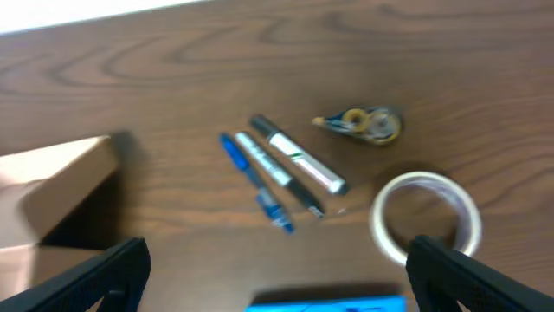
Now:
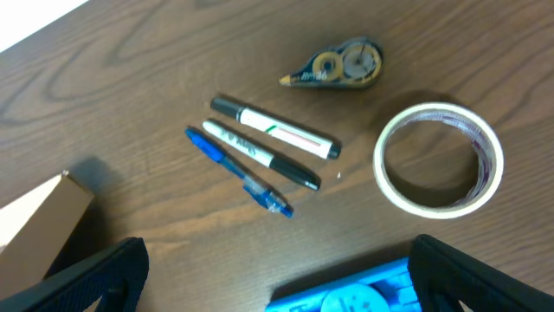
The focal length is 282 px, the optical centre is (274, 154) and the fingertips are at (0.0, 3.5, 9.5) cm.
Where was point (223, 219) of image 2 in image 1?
[229, 220]
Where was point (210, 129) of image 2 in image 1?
[242, 140]
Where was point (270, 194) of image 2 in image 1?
[278, 209]
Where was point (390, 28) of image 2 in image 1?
[411, 107]
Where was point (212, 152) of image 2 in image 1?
[238, 159]
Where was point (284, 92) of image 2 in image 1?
[313, 129]
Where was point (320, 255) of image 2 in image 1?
[307, 274]
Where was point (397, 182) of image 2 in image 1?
[389, 231]
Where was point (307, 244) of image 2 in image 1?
[298, 262]
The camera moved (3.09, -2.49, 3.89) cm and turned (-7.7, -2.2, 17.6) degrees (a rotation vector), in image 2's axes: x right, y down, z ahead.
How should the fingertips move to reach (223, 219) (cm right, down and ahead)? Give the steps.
Match in image 1: (229, 220)
Lens distortion: small
Without the rotation = (229, 220) rotated by (7.7, 2.2, -17.6) degrees = (257, 190)
Parallax in x = 257 - 223 = 34 px
Pixels from centre = 257 - 274 = -17 px
Depth = (focal length · move right - pixels from centre · move ahead) / parallax = (282 · 3.09 - (-17) · 3.89) / 34 = (871.38 - (-66.13)) / 34 = 937.51 / 34 = 27.6 cm
Right of the camera = (x - centre x) · depth / focal length = (223 - 274) · 27.6 / 282 = -5.0 cm
Down from the camera = (y - centre y) · depth / focal length = (219 - 154) · 27.6 / 282 = 6.4 cm
From the fingertips = (right, down, depth) - fingertips = (-5.0, 6.4, 27.6) - (0.0, 3.5, 9.5) = (-5.0, 2.9, 18.1) cm
Between the fingers? no
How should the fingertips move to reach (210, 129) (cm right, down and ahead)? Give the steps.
Match in image 1: (242, 140)
Lens distortion: small
Without the rotation = (242, 140) rotated by (7.7, 2.2, -17.6) degrees = (244, 111)
Parallax in x = 244 - 210 = 34 px
Pixels from centre = 244 - 274 = -30 px
Depth = (focal length · move right - pixels from centre · move ahead) / parallax = (282 · 3.09 - (-30) · 3.89) / 34 = (871.38 - (-116.7)) / 34 = 988.08 / 34 = 29.1 cm
Right of the camera = (x - centre x) · depth / focal length = (210 - 274) · 29.1 / 282 = -6.6 cm
Down from the camera = (y - centre y) · depth / focal length = (129 - 154) · 29.1 / 282 = -2.6 cm
From the fingertips = (right, down, depth) - fingertips = (-6.6, -2.6, 29.1) - (0.0, 3.5, 9.5) = (-6.6, -6.1, 19.6) cm
Between the fingers? no
